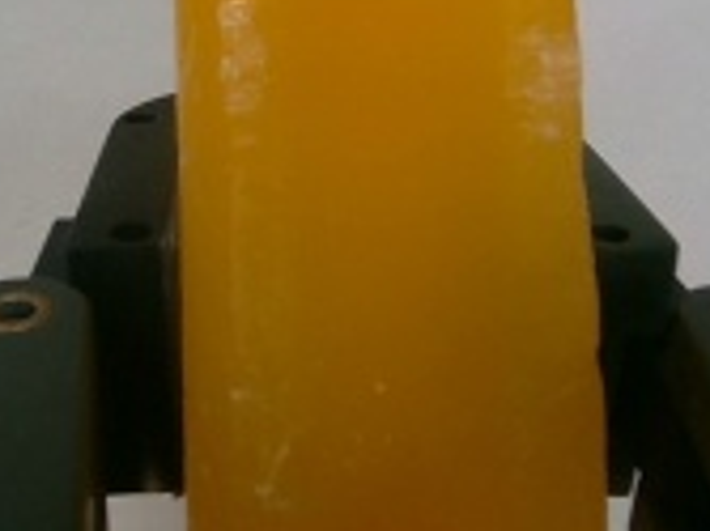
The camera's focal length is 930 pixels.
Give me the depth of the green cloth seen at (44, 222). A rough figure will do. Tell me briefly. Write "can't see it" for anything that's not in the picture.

can't see it

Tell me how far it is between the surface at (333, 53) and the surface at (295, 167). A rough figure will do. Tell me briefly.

They're about 1 centimetre apart.

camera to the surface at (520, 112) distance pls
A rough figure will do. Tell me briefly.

Roughly 8 centimetres.

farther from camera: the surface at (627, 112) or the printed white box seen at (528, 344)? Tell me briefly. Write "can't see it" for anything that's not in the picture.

can't see it

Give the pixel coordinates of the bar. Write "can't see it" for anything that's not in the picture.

(384, 240)

